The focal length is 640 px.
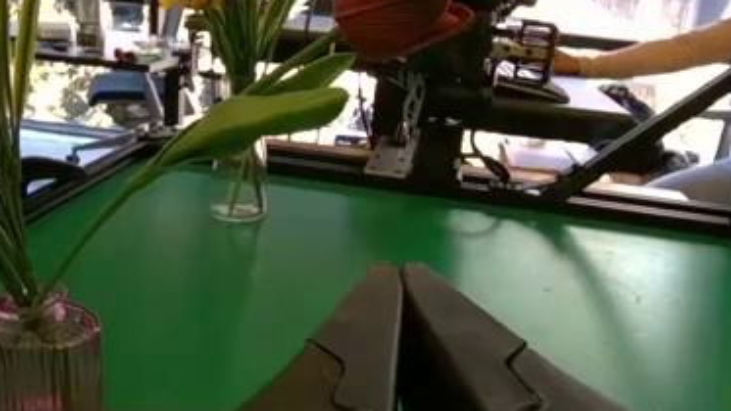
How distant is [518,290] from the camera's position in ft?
1.799

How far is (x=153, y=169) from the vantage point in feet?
0.847

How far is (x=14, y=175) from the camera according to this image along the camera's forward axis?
0.286 m

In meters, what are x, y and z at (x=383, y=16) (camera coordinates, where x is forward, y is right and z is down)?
(0.209, 0.006, -0.063)

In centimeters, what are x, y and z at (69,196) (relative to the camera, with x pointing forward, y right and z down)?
(62.1, -29.6, -0.9)

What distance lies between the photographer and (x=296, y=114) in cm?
21.3

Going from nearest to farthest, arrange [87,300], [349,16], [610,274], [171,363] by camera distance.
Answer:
[349,16] < [171,363] < [87,300] < [610,274]

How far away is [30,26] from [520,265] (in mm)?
452

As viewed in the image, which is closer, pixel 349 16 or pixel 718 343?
pixel 349 16

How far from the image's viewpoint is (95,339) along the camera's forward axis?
1.000 ft

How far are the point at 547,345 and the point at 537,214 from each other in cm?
29.0

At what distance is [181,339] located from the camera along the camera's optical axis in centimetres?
42.4

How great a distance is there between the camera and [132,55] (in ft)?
6.786

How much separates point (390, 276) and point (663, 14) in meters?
3.684

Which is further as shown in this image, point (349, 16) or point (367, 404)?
point (349, 16)

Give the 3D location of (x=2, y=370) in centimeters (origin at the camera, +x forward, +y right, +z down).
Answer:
(28.3, -16.5, 7.5)

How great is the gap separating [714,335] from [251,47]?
1.490ft

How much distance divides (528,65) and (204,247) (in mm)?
367

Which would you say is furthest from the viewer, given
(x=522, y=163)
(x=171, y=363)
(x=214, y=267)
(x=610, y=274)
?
(x=522, y=163)

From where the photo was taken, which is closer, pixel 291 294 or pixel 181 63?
pixel 291 294

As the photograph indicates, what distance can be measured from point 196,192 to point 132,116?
2.660 m

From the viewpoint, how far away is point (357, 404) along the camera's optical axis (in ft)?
0.200

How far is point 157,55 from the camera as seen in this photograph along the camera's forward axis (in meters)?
2.204
